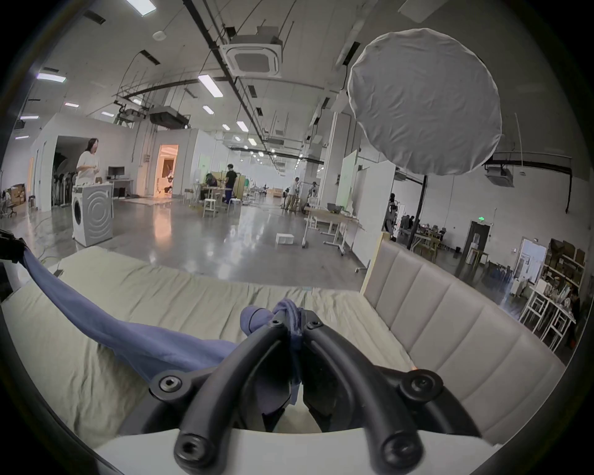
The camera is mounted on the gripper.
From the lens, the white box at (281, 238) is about 126 inches away.
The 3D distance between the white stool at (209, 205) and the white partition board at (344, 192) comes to 154 inches.
